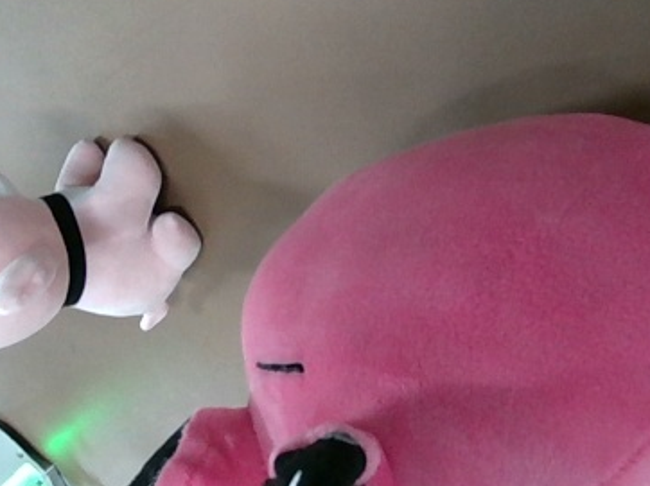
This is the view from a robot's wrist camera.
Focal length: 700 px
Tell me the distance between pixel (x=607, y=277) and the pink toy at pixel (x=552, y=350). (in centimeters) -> Close to 2.7 cm.
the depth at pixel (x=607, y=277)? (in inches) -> Depth: 7.2 in.
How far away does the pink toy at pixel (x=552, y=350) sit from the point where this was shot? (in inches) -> Roughly 6.9 in.
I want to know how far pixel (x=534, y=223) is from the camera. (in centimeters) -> It's roughly 19.8 cm from the lens.
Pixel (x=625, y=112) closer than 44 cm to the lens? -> Yep
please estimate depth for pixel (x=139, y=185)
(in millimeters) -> Its depth is about 449 mm.
